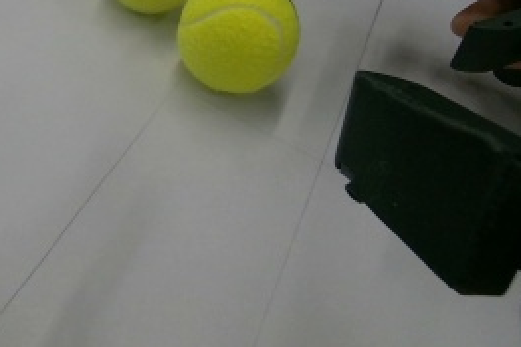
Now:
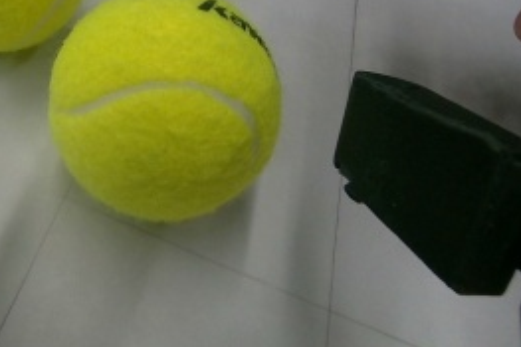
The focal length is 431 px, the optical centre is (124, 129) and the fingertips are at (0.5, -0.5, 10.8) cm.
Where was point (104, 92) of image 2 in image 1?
[211, 10]
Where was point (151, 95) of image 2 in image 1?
[234, 10]
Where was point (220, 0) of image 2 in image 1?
out of view
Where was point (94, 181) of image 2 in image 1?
[200, 56]
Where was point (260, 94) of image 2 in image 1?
[285, 18]
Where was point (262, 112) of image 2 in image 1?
[286, 27]
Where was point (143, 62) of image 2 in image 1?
out of view
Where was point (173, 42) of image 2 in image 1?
out of view
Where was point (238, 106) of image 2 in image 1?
[274, 21]
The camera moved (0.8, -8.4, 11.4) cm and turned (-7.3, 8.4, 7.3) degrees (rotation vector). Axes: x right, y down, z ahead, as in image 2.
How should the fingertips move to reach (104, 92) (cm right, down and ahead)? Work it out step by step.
Match in image 1: (211, 10)
Lens distortion: small
Without the rotation = (211, 10) rotated by (7.3, -8.4, -7.3) degrees = (130, -56)
Disparity in y = -56 − 92 = -148 px
Pixels from centre = -56 − 129 = -185 px
Depth = (focal length × move down − pixels from centre × move ahead) ÷ disparity = (431 × (-8.4) − (-185) × 11.4) ÷ (-148) = (-3620.4 − (-2109)) ÷ (-148) = -1511.4 ÷ (-148) = 10.2 cm
Right of the camera = (x − centre x) × depth ÷ focal length = (104 − 124) × 10.2 ÷ 431 = -0.5 cm
Down from the camera = (y − centre y) × depth ÷ focal length = (92 − 129) × 10.2 ÷ 431 = -0.9 cm
From the fingertips = (right, down, depth) − fingertips = (-0.5, -0.9, 10.2) − (0.5, -0.5, 10.8) = (-1.0, -0.4, -0.6) cm
Between the fingers? yes
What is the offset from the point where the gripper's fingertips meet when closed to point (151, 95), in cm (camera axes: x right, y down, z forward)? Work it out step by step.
Match in image 1: (234, 10)
Lens distortion: small
Without the rotation = (234, 10) rotated by (7.3, -8.4, -7.3) degrees = (153, -57)
Disparity in y = -57 − 95 = -152 px
Pixels from centre = -57 − 129 = -186 px
Depth = (focal length × move down − pixels from centre × move ahead) ÷ disparity = (431 × (-8.4) − (-186) × 11.4) ÷ (-152) = (-3620.4 − (-2120.4)) ÷ (-152) = -1500 ÷ (-152) = 9.9 cm
Right of the camera = (x − centre x) × depth ÷ focal length = (151 − 124) × 9.9 ÷ 431 = 0.6 cm
Down from the camera = (y − centre y) × depth ÷ focal length = (95 − 129) × 9.9 ÷ 431 = -0.8 cm
From the fingertips = (right, down, depth) − fingertips = (0.6, -0.8, 9.9) − (0.5, -0.5, 10.8) = (0.1, -0.3, -0.9) cm
Between the fingers? yes
